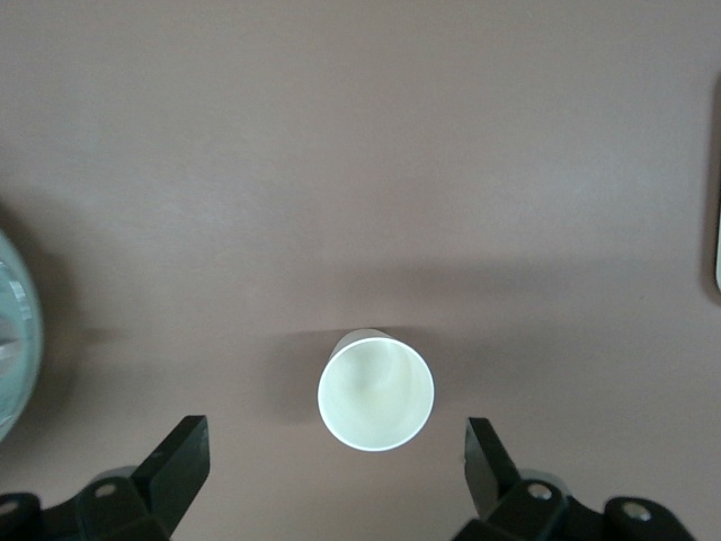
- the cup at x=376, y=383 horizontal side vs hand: right
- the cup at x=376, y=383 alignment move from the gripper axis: 2.1 cm right and 4.5 cm down
